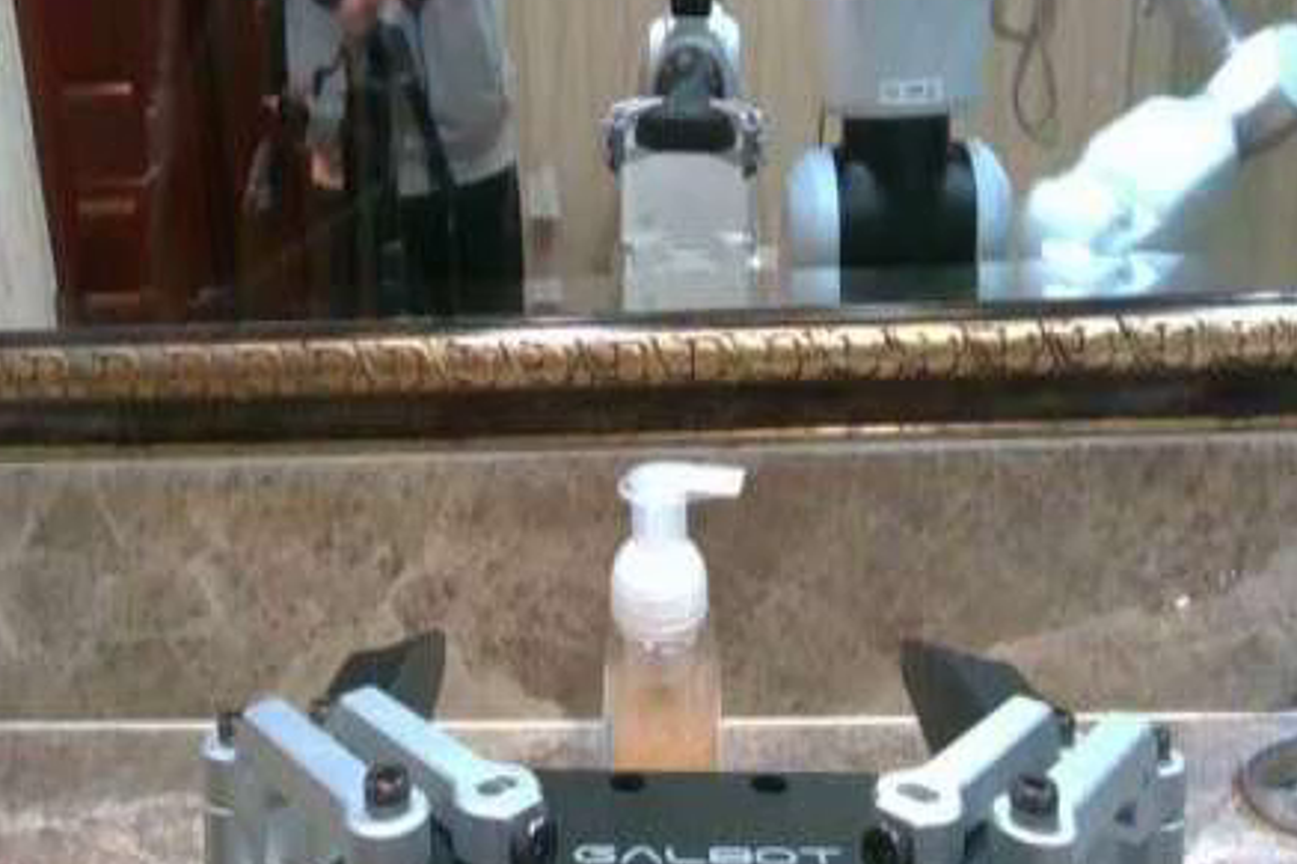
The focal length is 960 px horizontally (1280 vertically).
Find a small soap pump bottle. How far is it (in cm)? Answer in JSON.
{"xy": [663, 657], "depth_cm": 39.1}
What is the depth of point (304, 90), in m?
1.444
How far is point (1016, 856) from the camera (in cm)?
11.5
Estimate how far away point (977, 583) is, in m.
0.493
